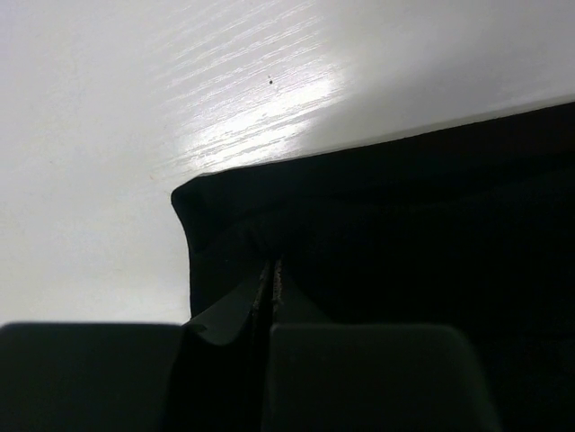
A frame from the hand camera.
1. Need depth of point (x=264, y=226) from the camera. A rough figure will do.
15 cm
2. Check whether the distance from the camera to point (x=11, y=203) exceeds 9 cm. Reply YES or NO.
YES
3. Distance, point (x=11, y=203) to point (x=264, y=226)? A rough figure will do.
13 cm
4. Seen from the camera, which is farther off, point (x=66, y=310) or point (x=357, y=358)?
point (x=66, y=310)
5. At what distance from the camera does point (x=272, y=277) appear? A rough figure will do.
12 cm
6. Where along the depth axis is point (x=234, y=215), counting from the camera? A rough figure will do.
15 cm
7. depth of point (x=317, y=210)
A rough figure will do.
14 cm
